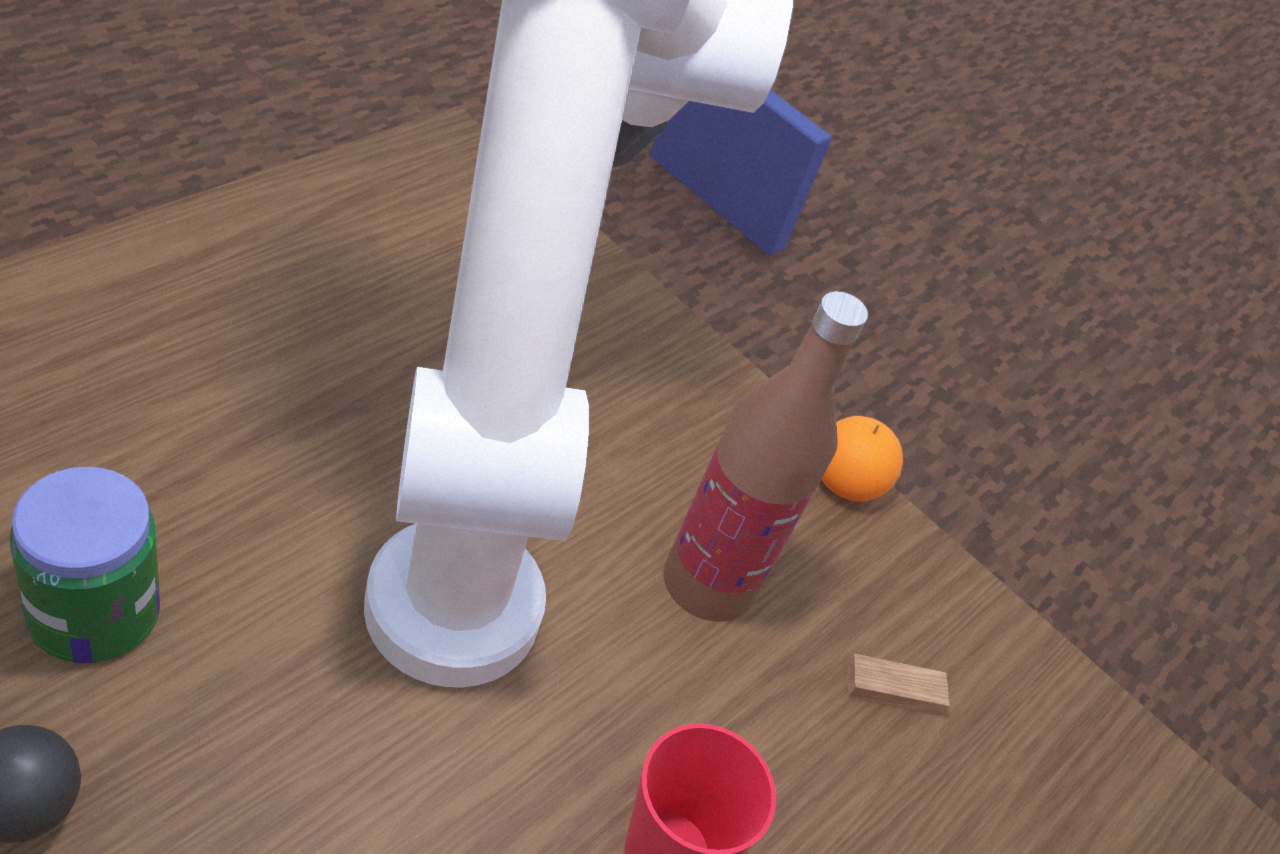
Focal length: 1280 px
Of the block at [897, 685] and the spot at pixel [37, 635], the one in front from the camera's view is the spot at pixel [37, 635].
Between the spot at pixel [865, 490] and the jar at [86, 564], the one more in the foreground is the jar at [86, 564].
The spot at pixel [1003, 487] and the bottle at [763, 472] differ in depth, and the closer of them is the bottle at [763, 472].
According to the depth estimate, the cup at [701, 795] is 0.849 m from the camera.
